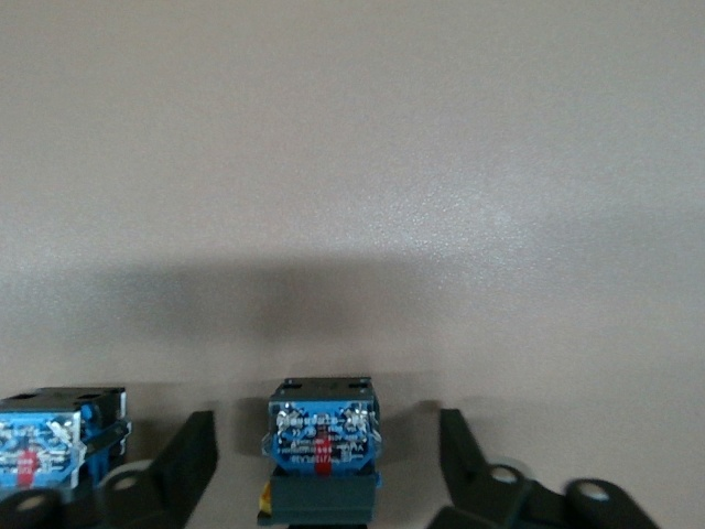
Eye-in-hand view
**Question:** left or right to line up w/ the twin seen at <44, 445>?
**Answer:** left

